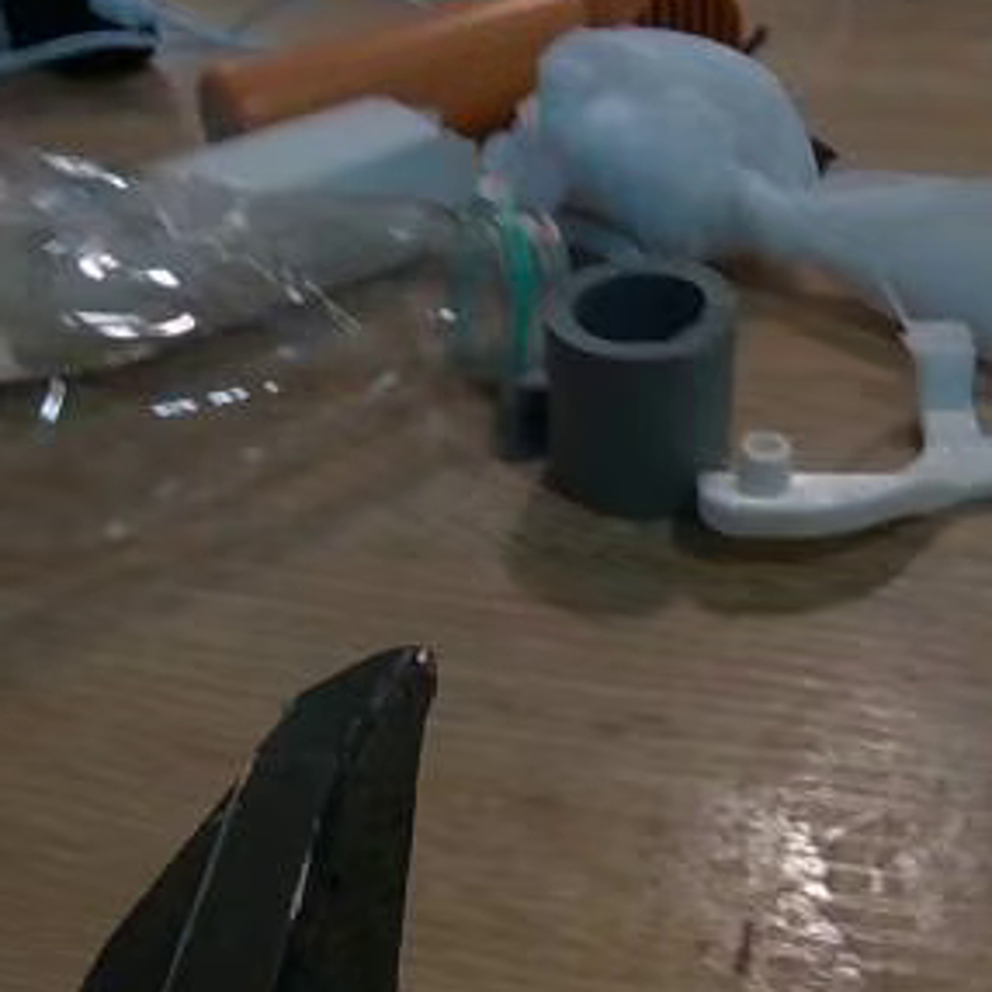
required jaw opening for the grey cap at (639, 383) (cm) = 2.7
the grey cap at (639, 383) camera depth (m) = 0.203
